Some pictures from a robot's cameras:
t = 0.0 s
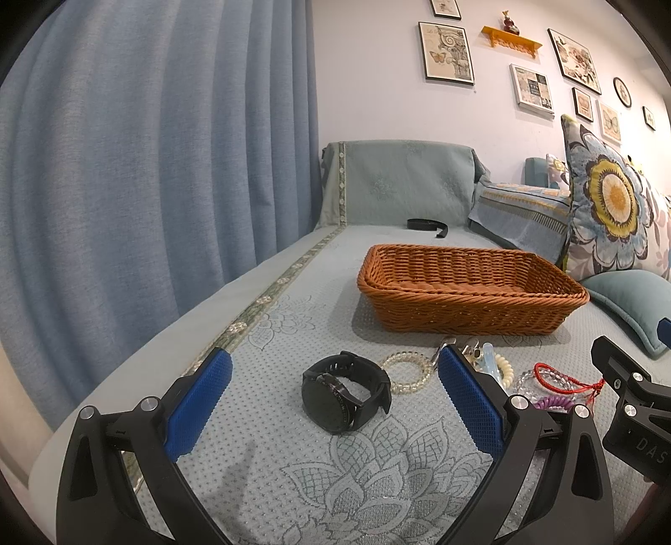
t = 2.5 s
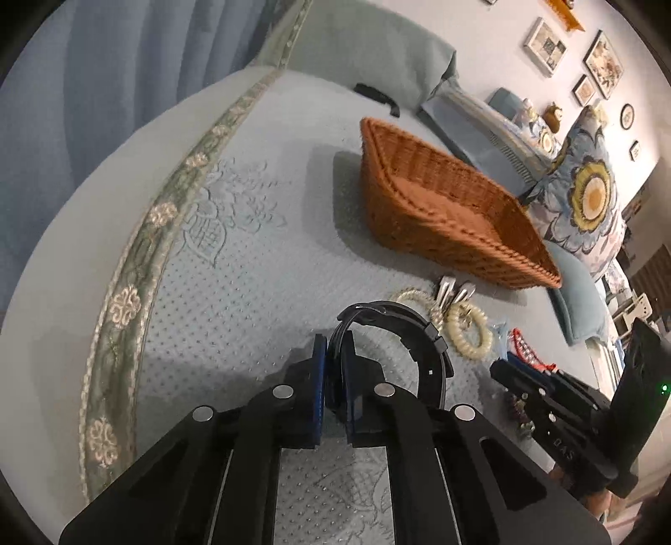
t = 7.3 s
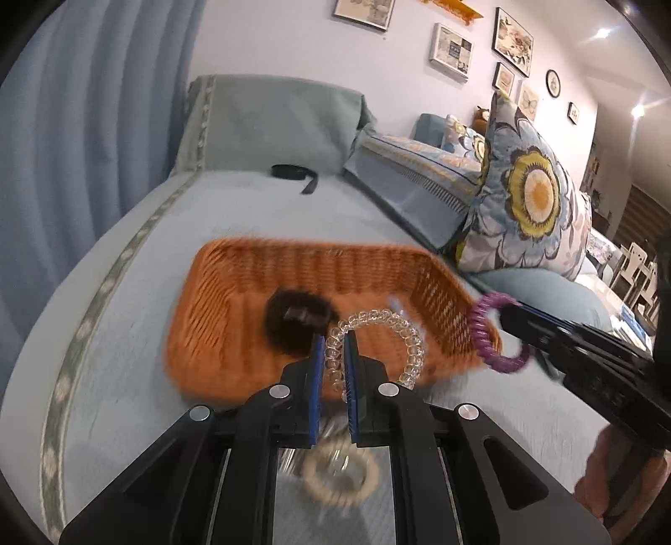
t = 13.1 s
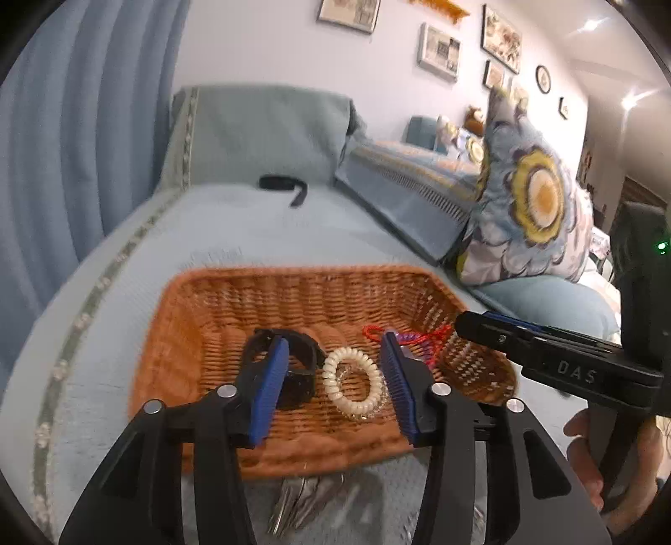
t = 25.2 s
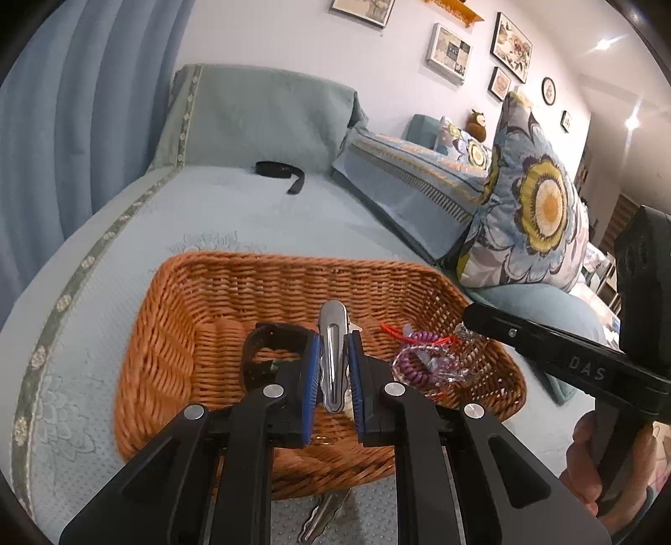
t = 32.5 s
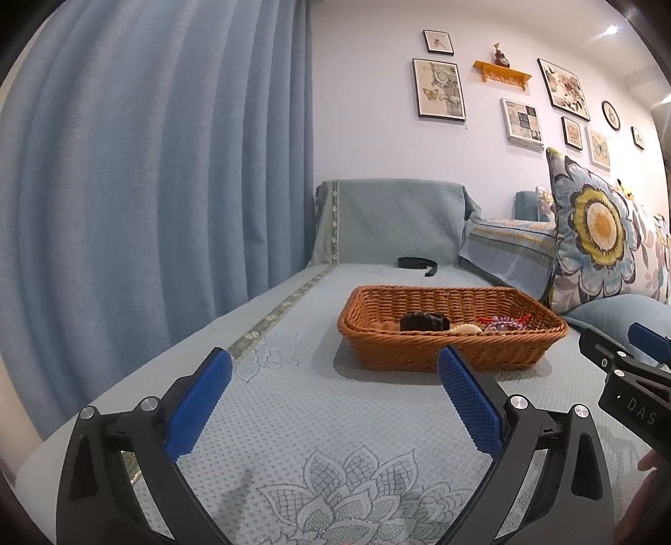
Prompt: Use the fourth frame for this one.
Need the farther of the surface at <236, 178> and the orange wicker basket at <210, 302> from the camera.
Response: The surface at <236, 178>.

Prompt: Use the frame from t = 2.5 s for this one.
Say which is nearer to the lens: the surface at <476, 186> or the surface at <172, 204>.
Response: The surface at <172, 204>.

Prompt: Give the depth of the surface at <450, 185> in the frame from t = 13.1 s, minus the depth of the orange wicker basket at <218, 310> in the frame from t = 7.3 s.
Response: 28.1 cm.

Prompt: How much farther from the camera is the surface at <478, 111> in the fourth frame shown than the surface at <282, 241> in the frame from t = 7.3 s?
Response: 92.8 cm.

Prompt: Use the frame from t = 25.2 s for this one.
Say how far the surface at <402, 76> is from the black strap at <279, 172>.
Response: 91.6 cm.

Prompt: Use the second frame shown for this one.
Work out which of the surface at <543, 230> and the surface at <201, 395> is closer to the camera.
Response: The surface at <201, 395>.

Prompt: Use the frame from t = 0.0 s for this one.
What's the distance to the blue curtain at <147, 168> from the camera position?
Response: 35.1 cm.

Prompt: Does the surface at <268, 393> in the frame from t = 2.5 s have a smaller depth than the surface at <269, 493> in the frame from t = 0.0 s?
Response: Yep.

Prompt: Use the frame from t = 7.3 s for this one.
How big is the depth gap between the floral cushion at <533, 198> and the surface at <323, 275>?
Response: 5.5 cm.

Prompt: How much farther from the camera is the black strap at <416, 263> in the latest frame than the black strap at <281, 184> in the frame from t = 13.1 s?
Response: 21.6 cm.

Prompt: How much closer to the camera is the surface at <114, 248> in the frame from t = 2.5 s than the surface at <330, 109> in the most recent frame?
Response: 122.0 cm.

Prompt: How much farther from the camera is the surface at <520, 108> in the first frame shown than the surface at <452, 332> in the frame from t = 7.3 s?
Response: 74.6 cm.

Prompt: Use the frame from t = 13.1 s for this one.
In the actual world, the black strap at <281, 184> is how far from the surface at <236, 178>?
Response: 20.2 cm.

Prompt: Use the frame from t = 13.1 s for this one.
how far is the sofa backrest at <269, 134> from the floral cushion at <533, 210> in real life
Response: 95.8 cm.

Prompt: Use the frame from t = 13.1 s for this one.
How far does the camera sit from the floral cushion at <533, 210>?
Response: 34.2 cm.

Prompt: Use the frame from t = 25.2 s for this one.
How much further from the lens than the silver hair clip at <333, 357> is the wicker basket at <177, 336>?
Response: 4.0 cm.

